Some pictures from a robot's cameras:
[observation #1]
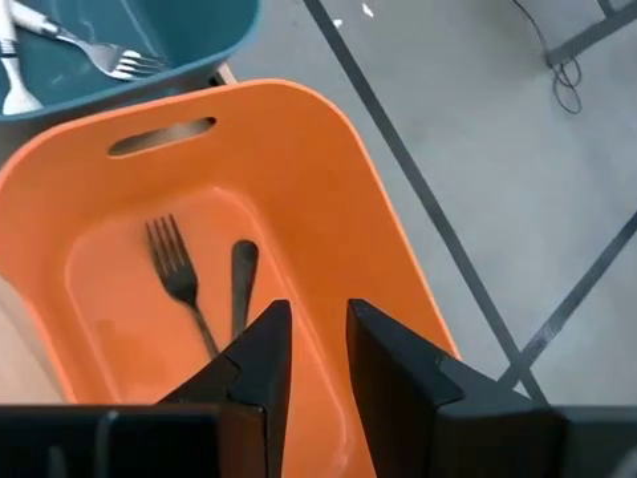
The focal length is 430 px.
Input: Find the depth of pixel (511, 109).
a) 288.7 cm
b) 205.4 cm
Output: b
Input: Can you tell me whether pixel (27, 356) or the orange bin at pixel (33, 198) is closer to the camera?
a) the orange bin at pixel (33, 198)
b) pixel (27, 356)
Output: a
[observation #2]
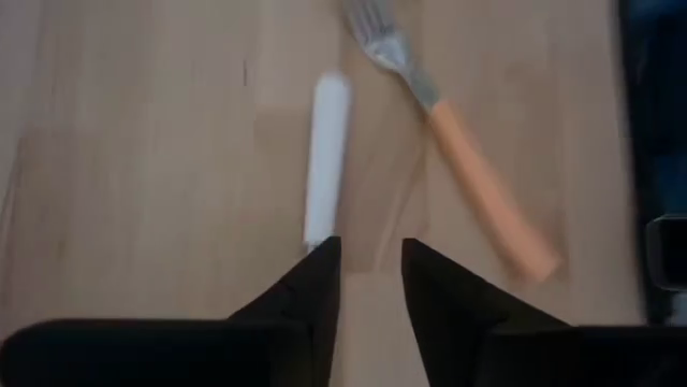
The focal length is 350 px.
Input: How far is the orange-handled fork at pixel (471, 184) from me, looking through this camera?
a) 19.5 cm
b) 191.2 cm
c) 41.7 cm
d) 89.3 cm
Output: a
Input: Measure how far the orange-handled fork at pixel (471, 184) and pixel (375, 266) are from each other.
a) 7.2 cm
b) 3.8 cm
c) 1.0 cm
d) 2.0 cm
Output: a
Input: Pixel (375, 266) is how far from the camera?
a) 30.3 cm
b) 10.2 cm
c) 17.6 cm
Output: c
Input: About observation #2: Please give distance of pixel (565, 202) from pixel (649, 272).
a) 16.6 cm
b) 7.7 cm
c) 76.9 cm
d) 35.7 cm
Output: b
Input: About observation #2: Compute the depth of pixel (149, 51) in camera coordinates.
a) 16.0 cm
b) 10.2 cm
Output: a
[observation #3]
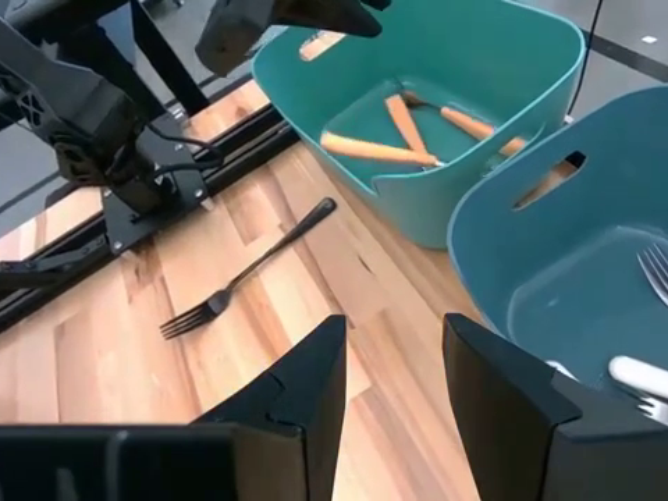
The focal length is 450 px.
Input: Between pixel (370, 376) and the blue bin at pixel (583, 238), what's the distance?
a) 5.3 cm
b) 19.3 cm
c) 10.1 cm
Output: b
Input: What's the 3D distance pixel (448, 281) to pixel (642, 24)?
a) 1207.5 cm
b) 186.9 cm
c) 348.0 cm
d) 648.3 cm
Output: b
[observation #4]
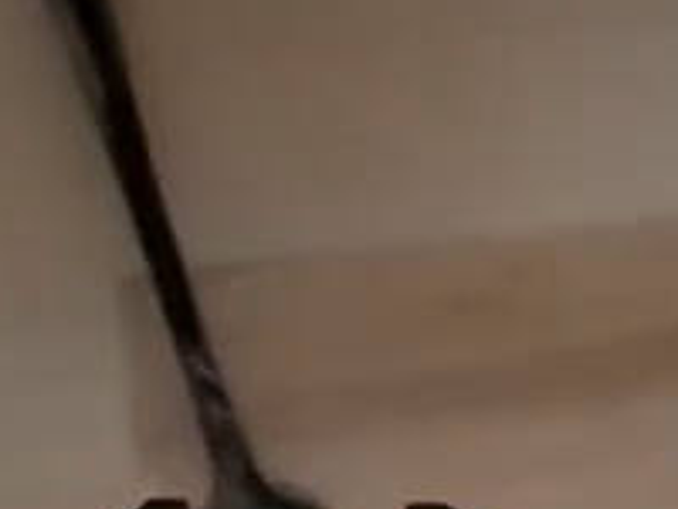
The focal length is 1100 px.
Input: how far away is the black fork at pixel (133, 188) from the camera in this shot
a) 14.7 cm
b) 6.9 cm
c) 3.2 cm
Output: a
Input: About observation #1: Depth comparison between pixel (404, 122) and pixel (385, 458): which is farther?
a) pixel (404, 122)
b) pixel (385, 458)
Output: a
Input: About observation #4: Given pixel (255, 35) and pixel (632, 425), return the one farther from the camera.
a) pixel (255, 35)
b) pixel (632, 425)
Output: b
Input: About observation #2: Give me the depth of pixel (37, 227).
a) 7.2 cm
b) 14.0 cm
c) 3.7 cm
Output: b
